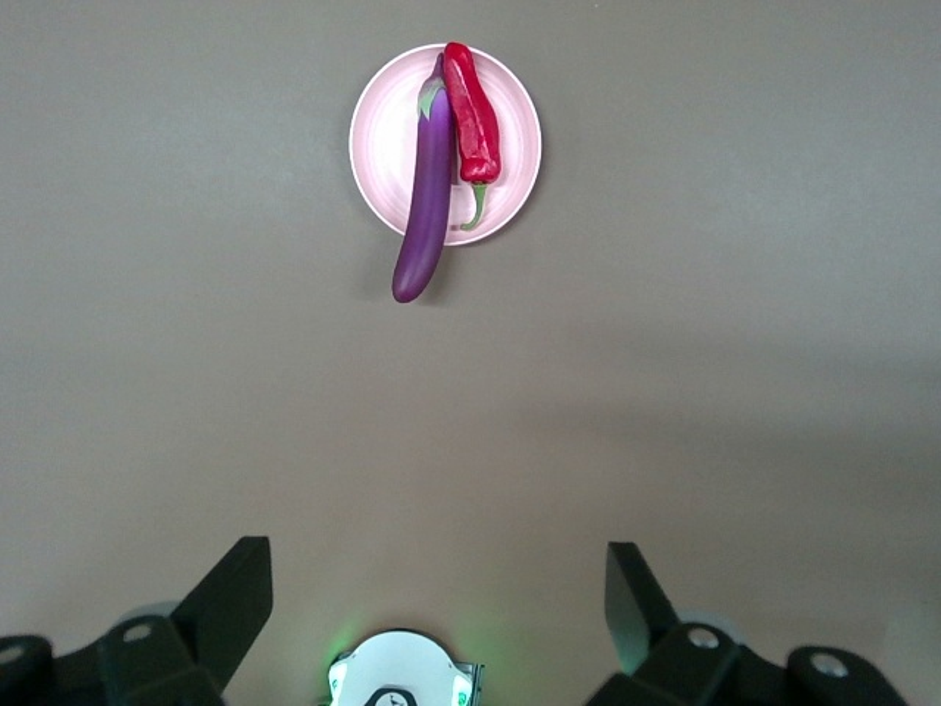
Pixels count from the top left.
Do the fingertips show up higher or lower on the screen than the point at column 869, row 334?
The fingertips are lower in the picture.
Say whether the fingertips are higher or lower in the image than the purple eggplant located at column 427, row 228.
The fingertips are lower in the image.
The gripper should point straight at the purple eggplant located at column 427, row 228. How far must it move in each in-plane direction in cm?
Correction is 3.8 centimetres left and 15.6 centimetres up.
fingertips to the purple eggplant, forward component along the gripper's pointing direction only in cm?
Looks like 41.6 centimetres.
